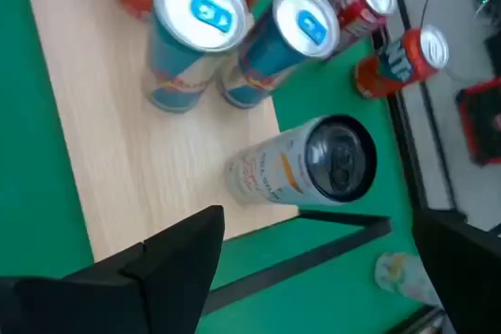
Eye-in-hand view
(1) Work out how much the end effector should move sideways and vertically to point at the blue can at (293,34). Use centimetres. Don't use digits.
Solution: One centimetre to the left, seven centimetres up.
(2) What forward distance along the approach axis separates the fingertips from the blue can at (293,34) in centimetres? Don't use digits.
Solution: Thirteen centimetres.
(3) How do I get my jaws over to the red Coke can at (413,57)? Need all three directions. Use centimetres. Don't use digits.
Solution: Fourteen centimetres to the right, five centimetres up, thirty centimetres forward.
